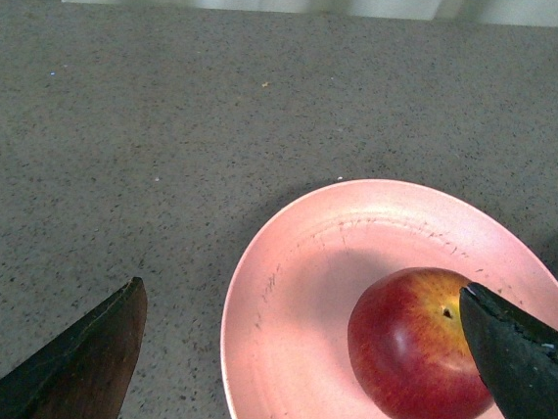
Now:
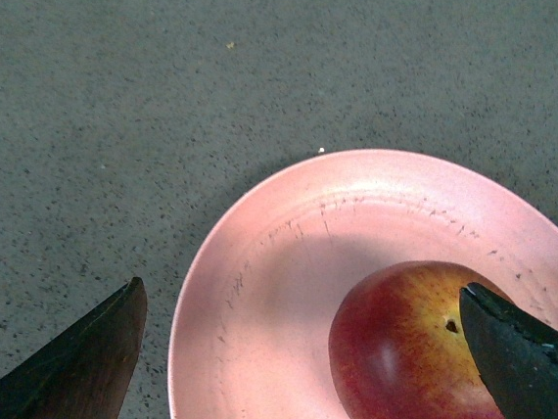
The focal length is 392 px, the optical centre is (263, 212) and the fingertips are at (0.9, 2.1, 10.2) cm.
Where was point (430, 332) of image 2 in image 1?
[431, 316]
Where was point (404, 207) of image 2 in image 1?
[408, 228]
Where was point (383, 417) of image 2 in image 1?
[392, 381]
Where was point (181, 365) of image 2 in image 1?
[229, 344]
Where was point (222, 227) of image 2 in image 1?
[262, 235]
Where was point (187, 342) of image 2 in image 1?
[233, 326]
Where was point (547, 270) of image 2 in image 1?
[523, 287]
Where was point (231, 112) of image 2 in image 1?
[265, 140]
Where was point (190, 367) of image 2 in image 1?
[234, 346]
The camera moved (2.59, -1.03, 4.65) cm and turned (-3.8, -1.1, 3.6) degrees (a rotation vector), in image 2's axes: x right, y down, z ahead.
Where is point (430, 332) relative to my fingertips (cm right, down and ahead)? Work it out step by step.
In image 1: (431, 316)
Lens distortion: small
Corrected for the turn = (431, 316) rotated by (3.8, 1.1, -3.6) degrees = (443, 279)
Parallax in y = 279 - 332 = -53 px
Pixels from centre = 279 - 212 = 67 px
Depth = (focal length * move down - pixels from centre * move ahead) / parallax = (392 * (-1.03) - 67 * 4.65) / (-53) = (-403.76 - 311.55) / (-53) = -715.31 / (-53) = 13.5 cm
Right of the camera = (x - centre x) * depth / focal length = (430 - 263) * 13.5 / 392 = 5.8 cm
Down from the camera = (y - centre y) * depth / focal length = (332 - 212) * 13.5 / 392 = 4.1 cm
Offset = (right, down, depth) - fingertips = (5.8, 4.1, 13.5) - (0.9, 2.1, 10.2) = (4.9, 2.0, 3.3) cm
Between the fingers? no
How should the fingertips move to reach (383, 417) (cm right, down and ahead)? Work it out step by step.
In image 1: (392, 381)
Lens distortion: small
Corrected for the turn = (392, 381) rotated by (3.8, 1.1, -3.6) degrees = (406, 344)
Parallax in y = 344 - 417 = -73 px
Pixels from centre = 344 - 212 = 132 px
Depth = (focal length * move down - pixels from centre * move ahead) / parallax = (392 * (-1.03) - 132 * 4.65) / (-73) = (-403.76 - 613.8) / (-73) = -1017.56 / (-73) = 13.9 cm
Right of the camera = (x - centre x) * depth / focal length = (383 - 263) * 13.9 / 392 = 4.3 cm
Down from the camera = (y - centre y) * depth / focal length = (417 - 212) * 13.9 / 392 = 7.3 cm
Offset = (right, down, depth) - fingertips = (4.3, 7.3, 13.9) - (0.9, 2.1, 10.2) = (3.4, 5.2, 3.7) cm
Between the fingers? no
